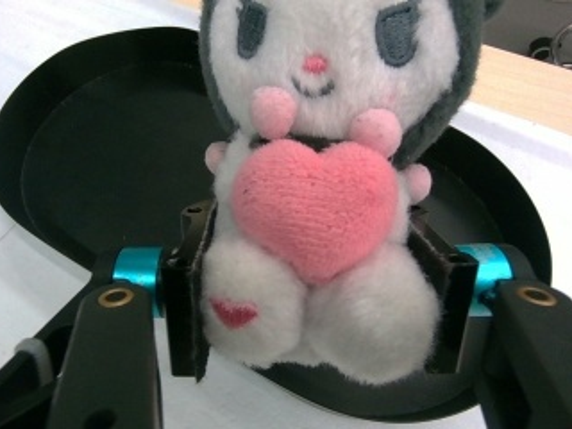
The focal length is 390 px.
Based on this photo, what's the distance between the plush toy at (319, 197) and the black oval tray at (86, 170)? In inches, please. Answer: 8.1 inches
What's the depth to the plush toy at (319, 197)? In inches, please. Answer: The depth is 2.8 inches.
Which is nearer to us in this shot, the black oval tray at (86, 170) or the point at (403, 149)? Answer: The point at (403, 149), I think.
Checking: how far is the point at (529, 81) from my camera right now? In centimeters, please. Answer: The depth is 29.1 centimeters.
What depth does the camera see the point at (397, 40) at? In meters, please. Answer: Somewhere near 0.076 meters.
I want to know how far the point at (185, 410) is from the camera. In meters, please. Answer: I'd estimate 0.172 meters.
